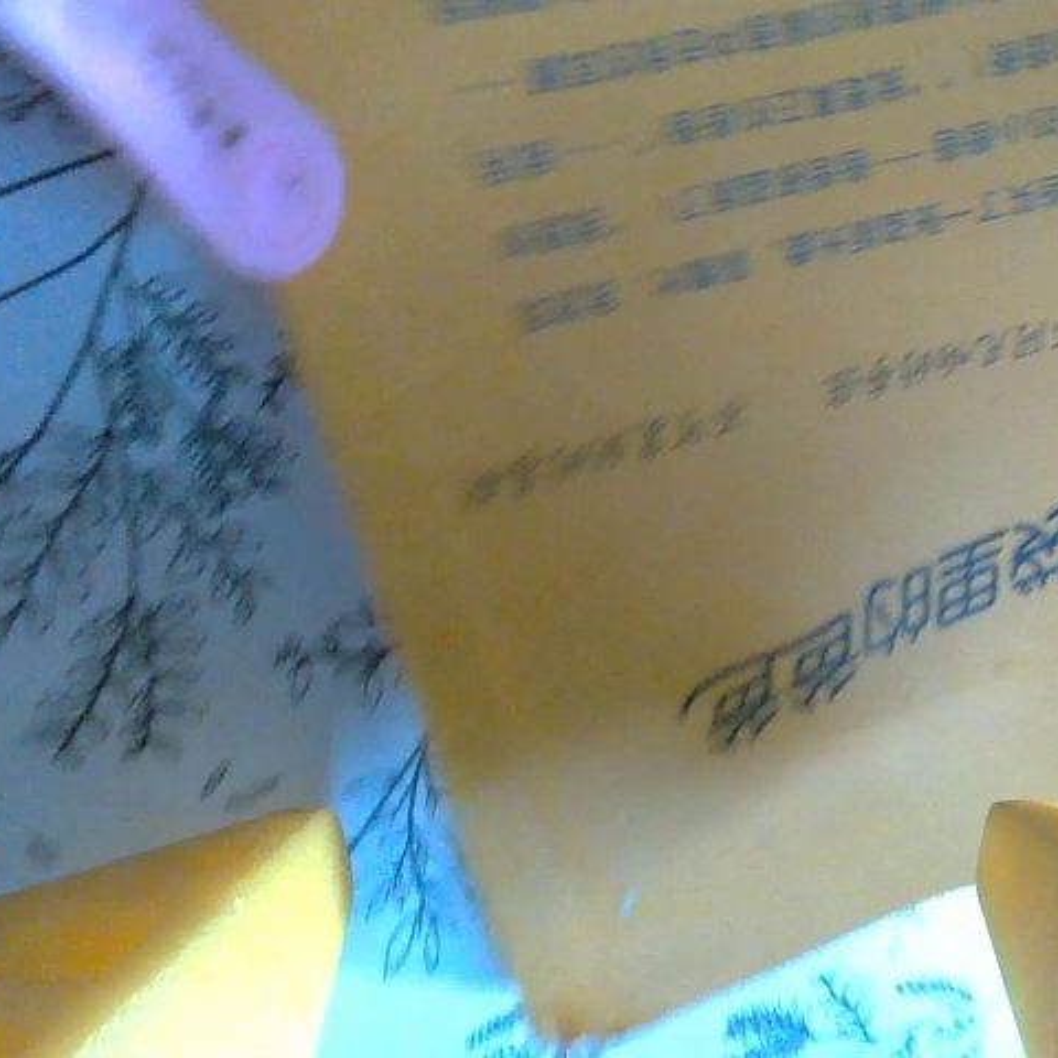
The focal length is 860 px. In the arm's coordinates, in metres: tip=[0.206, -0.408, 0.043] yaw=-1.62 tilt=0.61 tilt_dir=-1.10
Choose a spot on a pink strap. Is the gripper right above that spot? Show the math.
Pink strap: at (201, 124)
Spot straight below the gripper: (574, 768)
Error right in the picture ~ -0.038 m
Error up in the picture ~ 0.074 m
Picture right, in the arm's axes = (cos(yaw), sin(yaw)) = (cos(-1.62), sin(-1.62)) = (-0.049, -0.999)
Picture up, in the arm's axes = (-sin(yaw), cos(yaw)) = (0.999, -0.049)
Move = error right * picture right + error up * picture up = -0.038 * (-0.049, -0.999) + 0.074 * (0.999, -0.049) = (0.076, 0.034) m
Target = tip + move = (0.206, -0.408) + (0.076, 0.034) = (0.282, -0.374) m
Distance to move = sqrt(0.076**2 + 0.034**2) = 0.083 m
Lined up (within 0.02 m)? 0.083 >= 0.02, so no
